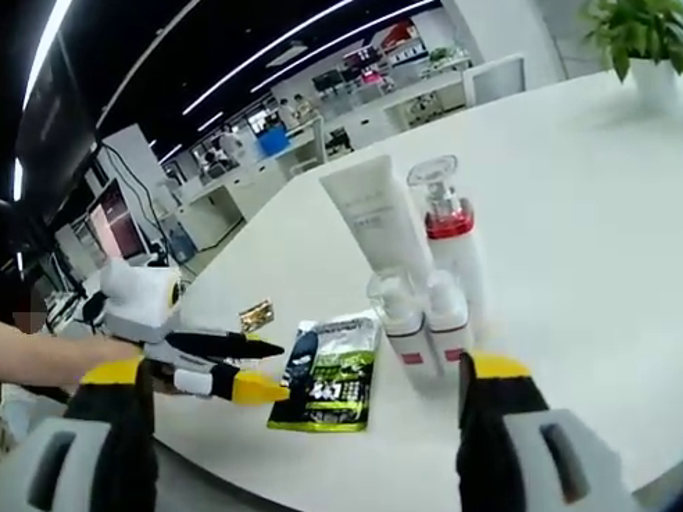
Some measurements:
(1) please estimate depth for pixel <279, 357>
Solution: 36.0 cm
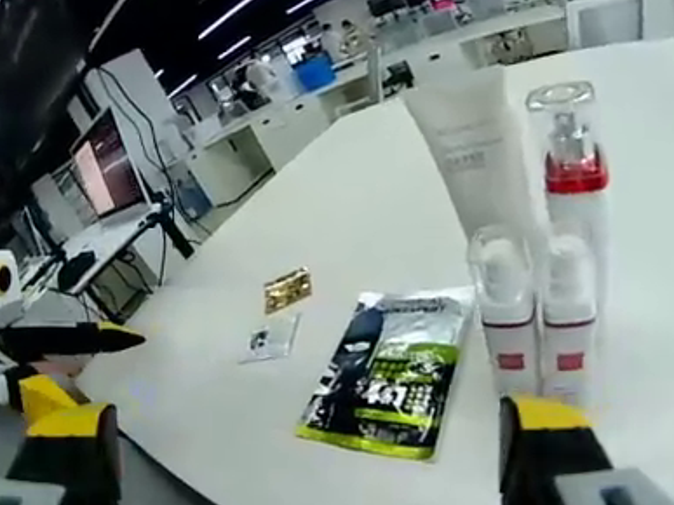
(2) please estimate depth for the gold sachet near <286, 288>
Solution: 46.4 cm
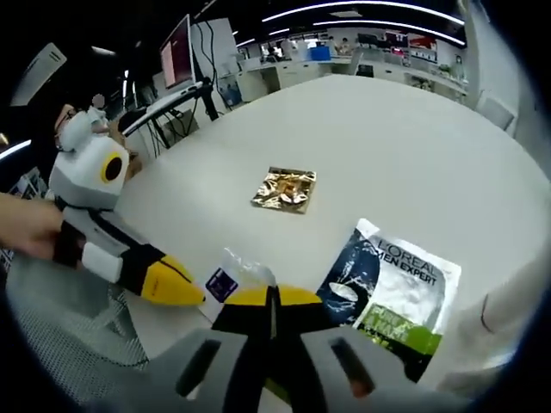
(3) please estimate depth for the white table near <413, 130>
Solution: 25.3 cm
